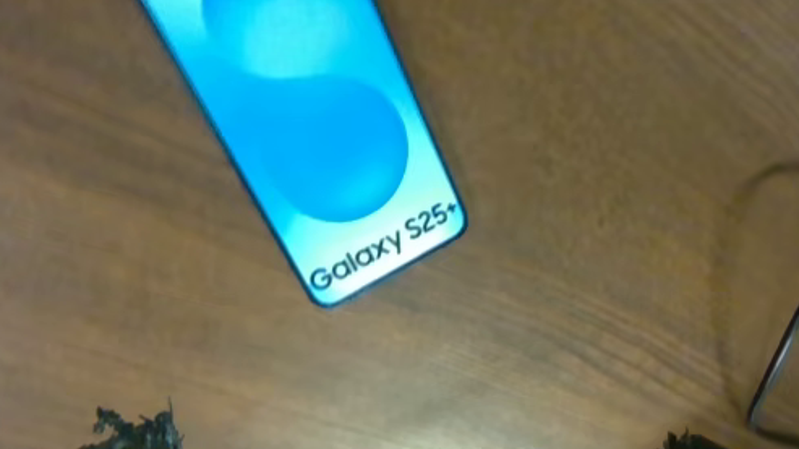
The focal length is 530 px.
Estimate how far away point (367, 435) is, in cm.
24.3
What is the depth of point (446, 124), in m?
0.226
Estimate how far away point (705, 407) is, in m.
0.319
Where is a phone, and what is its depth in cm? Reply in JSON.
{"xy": [300, 135], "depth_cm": 19.8}
